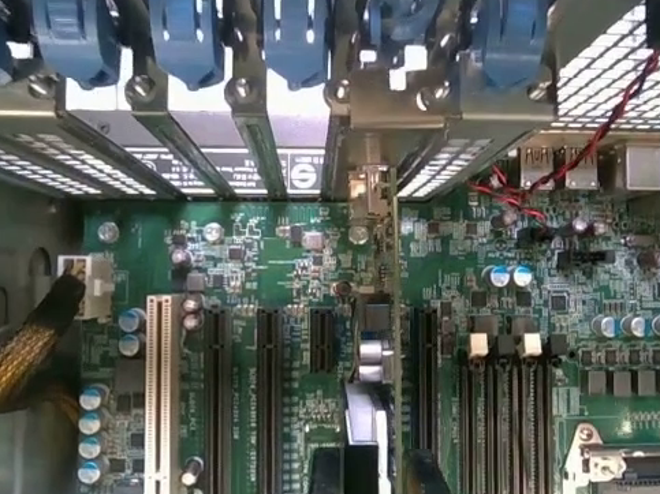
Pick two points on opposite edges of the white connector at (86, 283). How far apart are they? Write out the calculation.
Actual size ≈ 2.3 cm
Edges: (86, 255), (86, 320)
Apparent size = 320 - 255 = 65 px
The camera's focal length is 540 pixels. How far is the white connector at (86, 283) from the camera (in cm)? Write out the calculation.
Depth = focal length · actual size / apparent size = 540 · 2.3 / 65 = 19.1 cm
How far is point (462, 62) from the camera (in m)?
0.108
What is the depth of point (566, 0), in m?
0.095
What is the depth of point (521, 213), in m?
0.222
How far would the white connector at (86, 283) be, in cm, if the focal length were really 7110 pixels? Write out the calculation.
Depth = focal length · actual size / apparent size = 7110 · 2.3 / 65 = 251.6 cm
